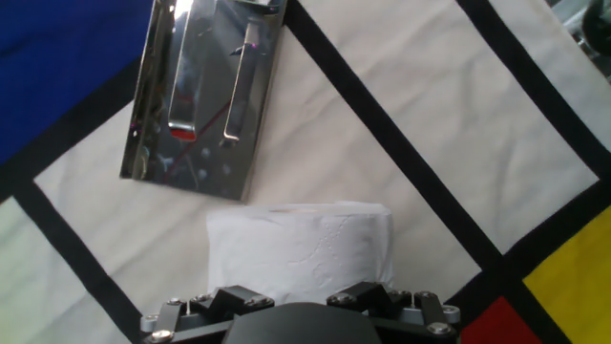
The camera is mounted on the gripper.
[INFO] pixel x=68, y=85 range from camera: 14.2 inches.
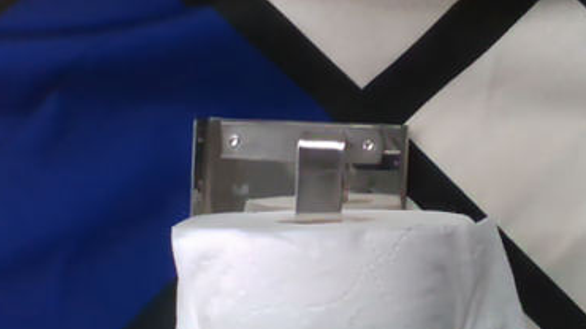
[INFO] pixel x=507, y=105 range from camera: 13.6 inches.
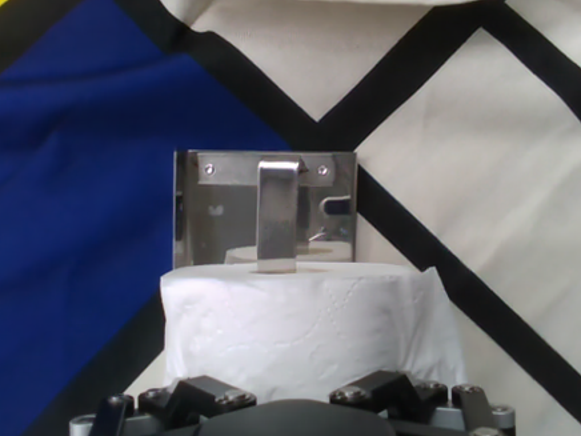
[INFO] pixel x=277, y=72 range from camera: 13.3 inches.
